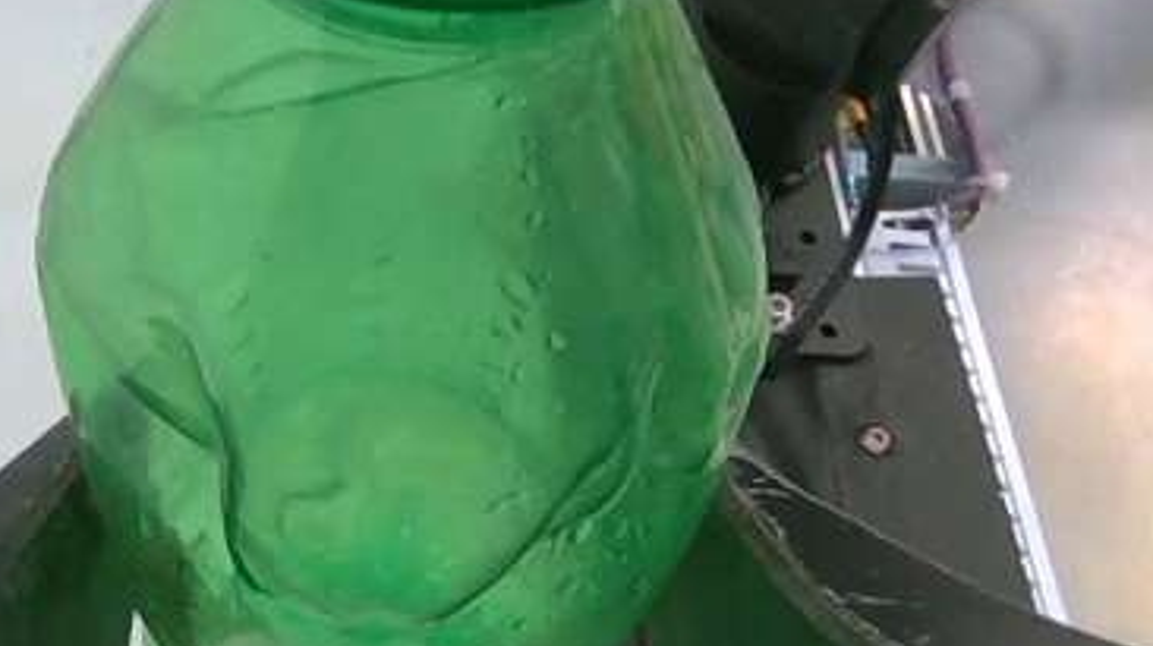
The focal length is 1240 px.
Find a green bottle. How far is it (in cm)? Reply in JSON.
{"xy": [404, 244], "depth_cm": 8.0}
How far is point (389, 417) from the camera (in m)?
0.085
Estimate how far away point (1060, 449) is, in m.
0.425
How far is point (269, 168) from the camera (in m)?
0.080
